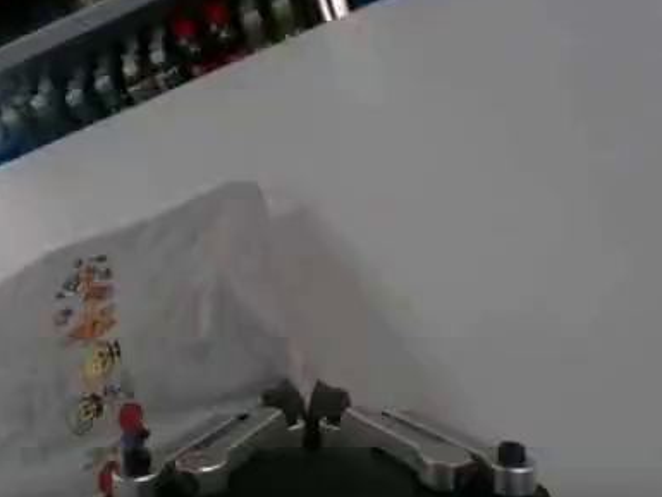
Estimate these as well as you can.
Query: Tell me how far into the scene the surface at (575,398) sits, measured from the camera. Answer in millimeters.
Result: 212 mm.
Query: Say which is more distant from the camera: the surface at (628,169) or the surface at (373,176).
Result: The surface at (373,176).
Query: quick check: the surface at (143,353) or the surface at (652,66) closer to cam?
Result: The surface at (143,353).
Query: Can you tell how far the surface at (217,286) is from the camera in millimeters?
Result: 290 mm.
Query: Based on this photo, what's the distance between the surface at (217,286) and the surface at (652,66) in millimeters?
Result: 272 mm.
Query: i need the depth for the surface at (516,258)
Answer in millimeters.
Result: 266 mm.
Query: What's the straight distance from the surface at (628,169) over to the surface at (143,353) in millimeters?
Result: 254 mm.
Query: Please compute the straight-line distance between the surface at (516,258) and the surface at (575,398). Answer in millimeters.
Result: 74 mm.
